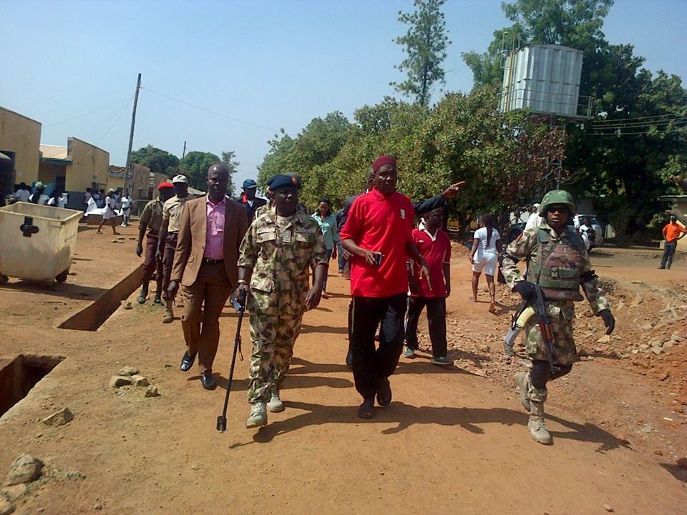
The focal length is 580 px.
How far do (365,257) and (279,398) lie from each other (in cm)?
139

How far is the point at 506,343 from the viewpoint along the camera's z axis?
628 centimetres

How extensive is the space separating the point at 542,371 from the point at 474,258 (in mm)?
6465

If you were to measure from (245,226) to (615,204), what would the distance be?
30.9 meters

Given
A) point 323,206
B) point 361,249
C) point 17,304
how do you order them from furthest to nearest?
point 323,206 → point 17,304 → point 361,249

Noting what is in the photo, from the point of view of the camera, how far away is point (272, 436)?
3.99 m

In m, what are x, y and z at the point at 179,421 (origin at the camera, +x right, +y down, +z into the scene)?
(-1.20, 1.20, 4.24)

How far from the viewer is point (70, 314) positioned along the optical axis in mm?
7867

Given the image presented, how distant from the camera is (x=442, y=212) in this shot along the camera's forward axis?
6.39 m

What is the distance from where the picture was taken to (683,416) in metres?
6.26

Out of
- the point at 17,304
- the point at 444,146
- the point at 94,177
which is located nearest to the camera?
the point at 17,304

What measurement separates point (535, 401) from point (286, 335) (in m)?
1.89

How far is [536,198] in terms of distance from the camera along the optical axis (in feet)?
74.2

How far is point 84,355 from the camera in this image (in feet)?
19.3

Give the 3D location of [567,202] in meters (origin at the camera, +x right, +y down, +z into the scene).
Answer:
(1.59, -0.39, 4.14)

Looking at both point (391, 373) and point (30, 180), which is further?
point (30, 180)

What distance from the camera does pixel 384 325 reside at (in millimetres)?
4246

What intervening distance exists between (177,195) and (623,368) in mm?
6447

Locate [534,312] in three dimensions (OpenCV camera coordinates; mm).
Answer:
(1378, 399, 4195)

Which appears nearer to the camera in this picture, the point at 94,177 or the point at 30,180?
the point at 30,180

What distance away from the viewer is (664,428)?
5871 millimetres

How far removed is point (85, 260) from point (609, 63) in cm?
2944

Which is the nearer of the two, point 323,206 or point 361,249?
point 361,249
